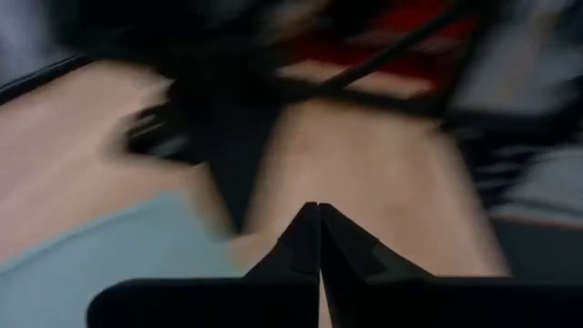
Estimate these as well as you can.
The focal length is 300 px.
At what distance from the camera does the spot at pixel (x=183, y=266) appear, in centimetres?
About 29.0 cm
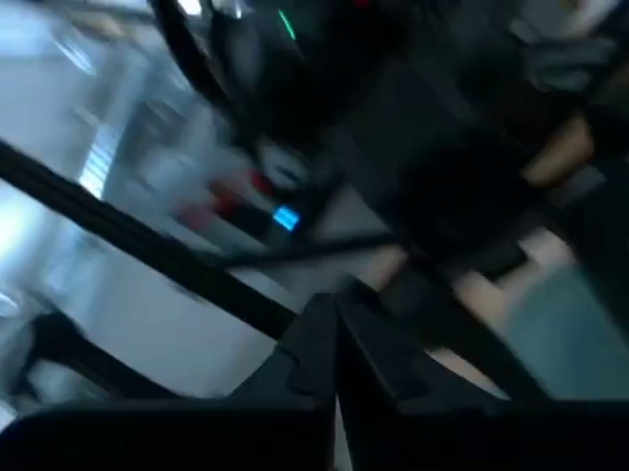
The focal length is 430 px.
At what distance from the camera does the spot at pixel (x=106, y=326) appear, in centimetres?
About 383.0 cm
